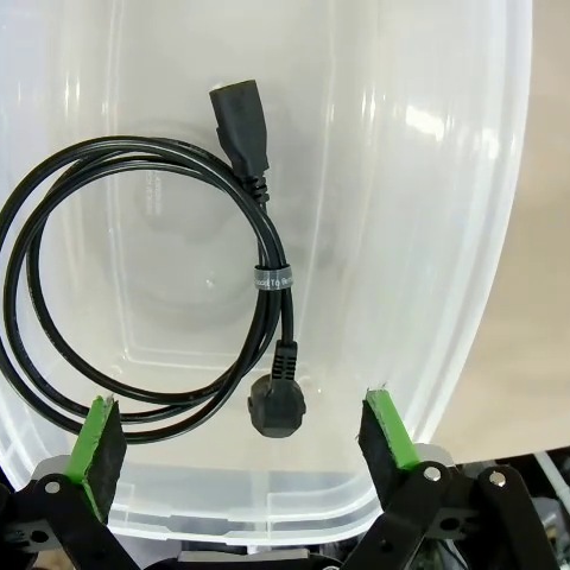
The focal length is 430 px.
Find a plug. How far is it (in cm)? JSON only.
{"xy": [276, 400], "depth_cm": 24.3}
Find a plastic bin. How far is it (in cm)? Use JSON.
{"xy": [394, 100], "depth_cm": 20.0}
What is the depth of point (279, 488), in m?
0.239
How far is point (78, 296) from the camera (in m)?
0.251
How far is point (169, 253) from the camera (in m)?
0.252
